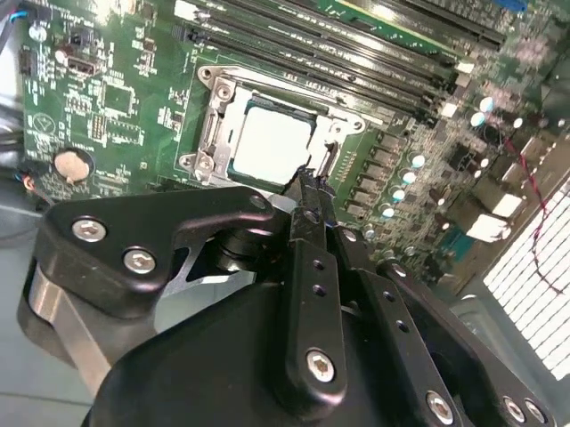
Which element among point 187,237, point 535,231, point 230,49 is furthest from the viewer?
point 535,231

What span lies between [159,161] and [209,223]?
14.7cm

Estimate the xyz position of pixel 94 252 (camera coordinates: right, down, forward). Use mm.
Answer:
(-35, 8, 66)

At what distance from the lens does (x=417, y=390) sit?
65 mm

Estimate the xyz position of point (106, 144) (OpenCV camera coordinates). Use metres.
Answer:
(-0.109, -0.041, 0.216)

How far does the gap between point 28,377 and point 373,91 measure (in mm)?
223

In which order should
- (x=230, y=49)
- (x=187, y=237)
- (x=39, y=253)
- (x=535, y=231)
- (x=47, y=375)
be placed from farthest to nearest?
(x=535, y=231) > (x=230, y=49) > (x=47, y=375) > (x=187, y=237) > (x=39, y=253)

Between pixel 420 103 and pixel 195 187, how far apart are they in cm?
14.9

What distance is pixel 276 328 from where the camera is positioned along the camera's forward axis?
0.241ft

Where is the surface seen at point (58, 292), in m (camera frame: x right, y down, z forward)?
(-0.044, 0.016, 0.068)

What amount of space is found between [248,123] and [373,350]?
6.11 inches

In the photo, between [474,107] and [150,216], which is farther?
[474,107]

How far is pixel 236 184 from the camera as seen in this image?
23.1 centimetres

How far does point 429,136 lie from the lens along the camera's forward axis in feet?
0.729

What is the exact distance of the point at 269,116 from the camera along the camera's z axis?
203 mm

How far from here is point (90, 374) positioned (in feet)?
0.209

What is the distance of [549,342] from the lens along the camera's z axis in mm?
187

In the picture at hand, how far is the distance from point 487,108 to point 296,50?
117 millimetres

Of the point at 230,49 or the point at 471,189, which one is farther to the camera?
the point at 471,189

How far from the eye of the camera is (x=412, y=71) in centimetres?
19.9

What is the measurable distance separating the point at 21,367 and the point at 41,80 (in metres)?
0.149

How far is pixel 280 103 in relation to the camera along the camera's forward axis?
203mm

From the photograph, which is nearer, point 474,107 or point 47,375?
point 47,375
